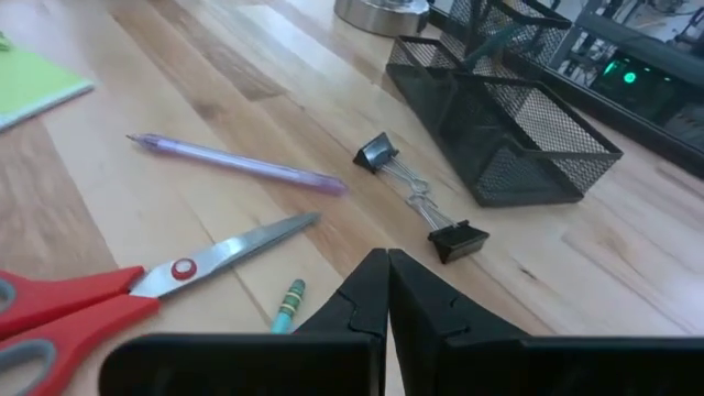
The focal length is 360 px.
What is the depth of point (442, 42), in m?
0.368
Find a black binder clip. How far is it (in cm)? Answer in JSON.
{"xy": [458, 240], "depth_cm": 21.7}
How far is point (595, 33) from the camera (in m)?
2.474
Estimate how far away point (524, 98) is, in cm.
33.5
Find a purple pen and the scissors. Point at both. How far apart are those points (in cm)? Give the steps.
Purple pen: pixel (328, 185), depth ≈ 23.4 cm
Scissors: pixel (69, 312), depth ≈ 14.6 cm
Offset in the image plane ≈ 11.5 cm
Depth offset = 23.4 - 14.6 = 8.8 cm
Distance = sqrt(offset in the image plane^2 + depth offset^2) = sqrt(11.5^2 + 8.8^2) = 14.5 cm
